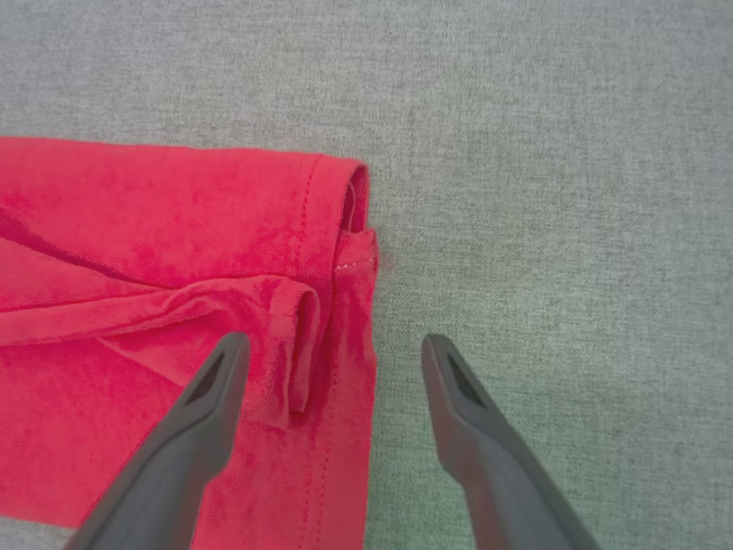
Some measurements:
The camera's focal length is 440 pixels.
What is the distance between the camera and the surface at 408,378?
The surface at 408,378 sits about 13.9 cm away.
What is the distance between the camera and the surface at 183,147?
The surface at 183,147 sits about 14.8 cm away.
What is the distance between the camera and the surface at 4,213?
The surface at 4,213 sits about 14.3 cm away.
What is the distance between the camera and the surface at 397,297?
The surface at 397,297 sits about 14.5 cm away.
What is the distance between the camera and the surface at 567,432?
The surface at 567,432 sits about 13.4 cm away.
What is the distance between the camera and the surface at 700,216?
The surface at 700,216 sits about 15.2 cm away.
